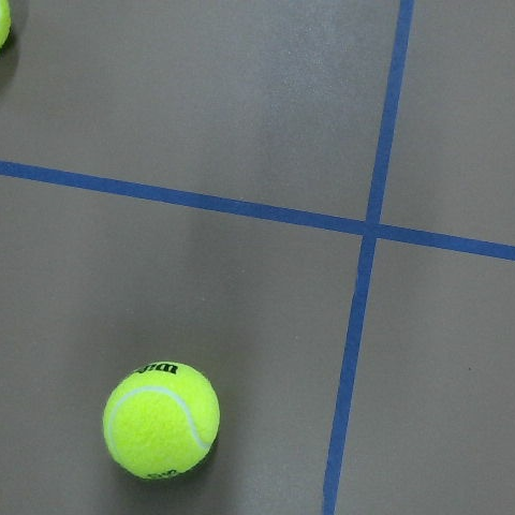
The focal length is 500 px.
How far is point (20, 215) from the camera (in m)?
0.352
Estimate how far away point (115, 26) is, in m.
0.362
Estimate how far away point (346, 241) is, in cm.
34.9
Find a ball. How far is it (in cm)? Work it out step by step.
Pixel: (160, 418)
Opposite edges: (103, 420), (218, 420)
Apparent size = 218 - 103 = 115 px
True size ≈ 6.6 cm
Depth = focal length × true size / apparent size = 500 × 6.6 / 115 = 28.7 cm
